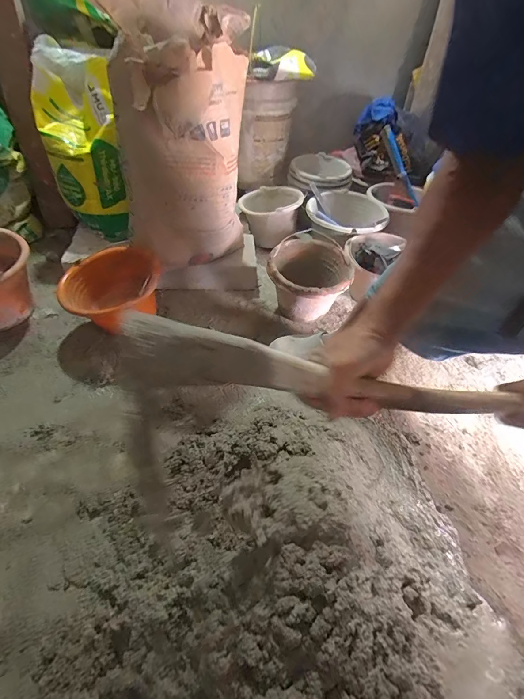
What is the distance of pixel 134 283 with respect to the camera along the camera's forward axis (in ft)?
3.579

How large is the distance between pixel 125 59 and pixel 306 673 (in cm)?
104.7

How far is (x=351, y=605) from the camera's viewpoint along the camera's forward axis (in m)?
0.507

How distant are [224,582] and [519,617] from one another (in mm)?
553

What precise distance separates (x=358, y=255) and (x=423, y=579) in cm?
79.2

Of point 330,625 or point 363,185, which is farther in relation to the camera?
point 363,185

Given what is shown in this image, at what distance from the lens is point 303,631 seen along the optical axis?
47.5 centimetres

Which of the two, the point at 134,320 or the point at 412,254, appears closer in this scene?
the point at 134,320

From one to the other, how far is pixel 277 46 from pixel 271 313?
0.986m

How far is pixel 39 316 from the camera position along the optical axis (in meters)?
1.028

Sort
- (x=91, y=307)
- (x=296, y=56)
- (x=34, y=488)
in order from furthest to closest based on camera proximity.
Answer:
1. (x=296, y=56)
2. (x=91, y=307)
3. (x=34, y=488)

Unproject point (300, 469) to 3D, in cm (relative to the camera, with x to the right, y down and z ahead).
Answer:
(6.7, 21.1, 61.7)

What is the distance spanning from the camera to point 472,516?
0.743m

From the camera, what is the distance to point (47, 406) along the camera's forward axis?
32.95 inches

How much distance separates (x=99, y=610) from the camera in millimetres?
571

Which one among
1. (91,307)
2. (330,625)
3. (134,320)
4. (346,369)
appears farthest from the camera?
(91,307)

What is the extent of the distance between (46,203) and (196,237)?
0.708 meters

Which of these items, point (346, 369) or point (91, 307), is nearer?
point (346, 369)

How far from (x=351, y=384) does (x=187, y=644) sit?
0.456 metres

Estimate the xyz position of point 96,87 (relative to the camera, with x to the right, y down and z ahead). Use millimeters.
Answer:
(-430, -684, 912)

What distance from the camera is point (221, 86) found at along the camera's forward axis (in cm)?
74.8

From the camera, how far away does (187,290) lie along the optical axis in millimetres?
1150

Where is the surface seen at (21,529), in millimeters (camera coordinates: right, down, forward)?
(-455, 341, 663)
